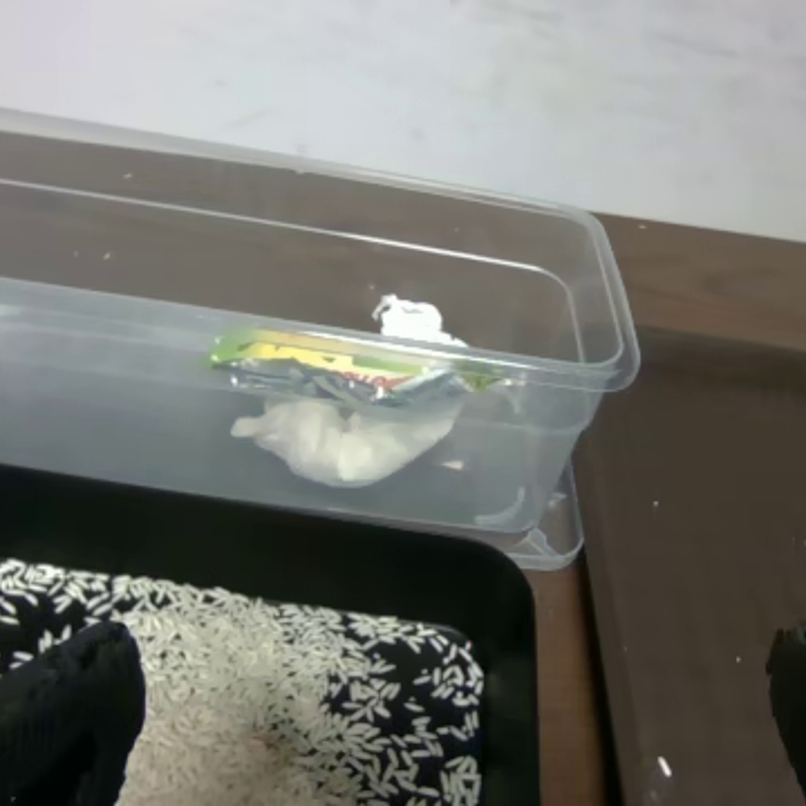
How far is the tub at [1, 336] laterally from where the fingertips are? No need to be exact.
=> Roughly 15cm left.
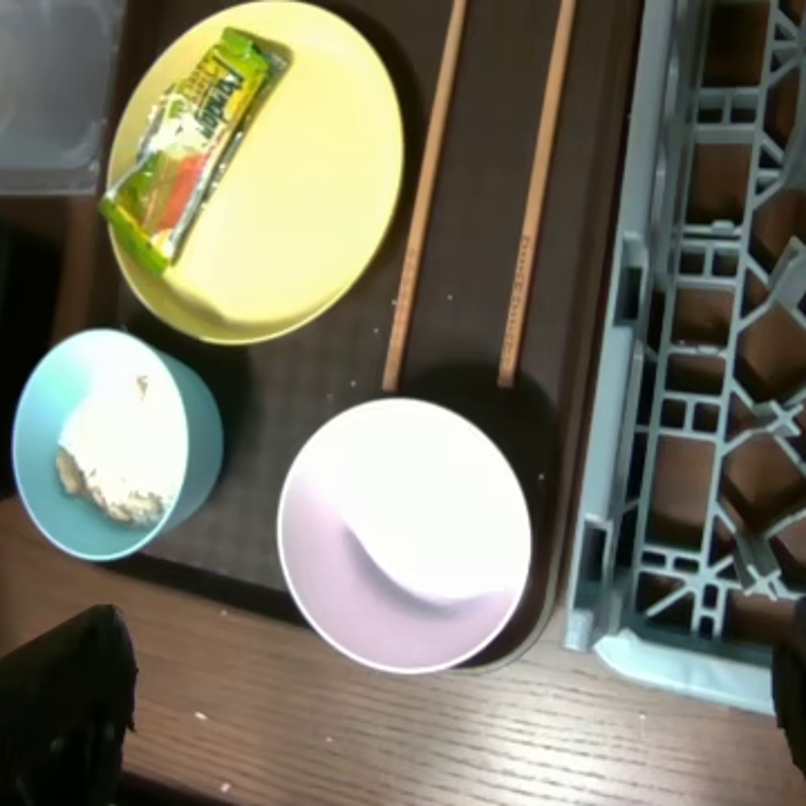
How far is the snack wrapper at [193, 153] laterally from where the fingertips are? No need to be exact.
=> Roughly 14cm left.
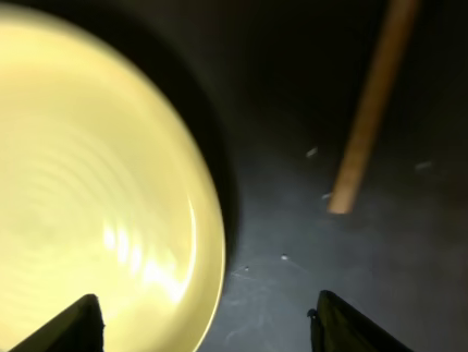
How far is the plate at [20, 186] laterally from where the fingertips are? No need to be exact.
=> Roughly 8cm left.
